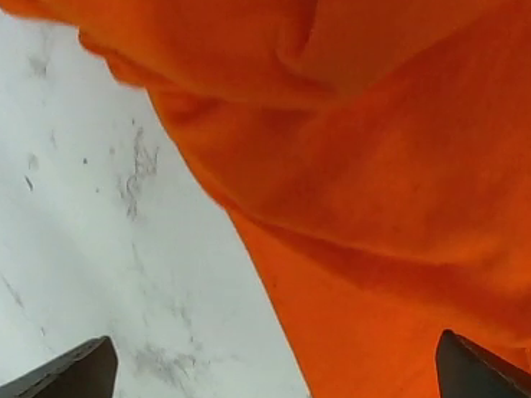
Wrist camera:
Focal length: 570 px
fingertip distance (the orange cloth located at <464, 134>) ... 0.084 meters
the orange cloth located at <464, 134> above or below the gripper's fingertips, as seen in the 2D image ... above
